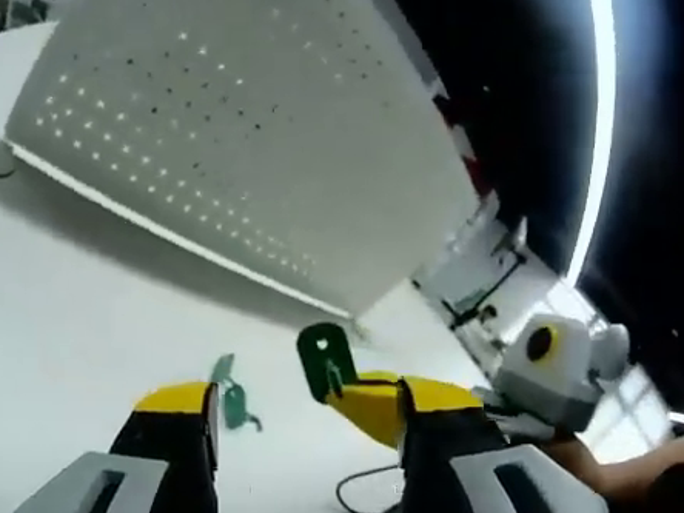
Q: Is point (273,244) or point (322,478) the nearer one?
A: point (322,478)
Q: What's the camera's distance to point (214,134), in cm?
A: 31.3
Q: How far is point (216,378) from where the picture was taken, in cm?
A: 27.2
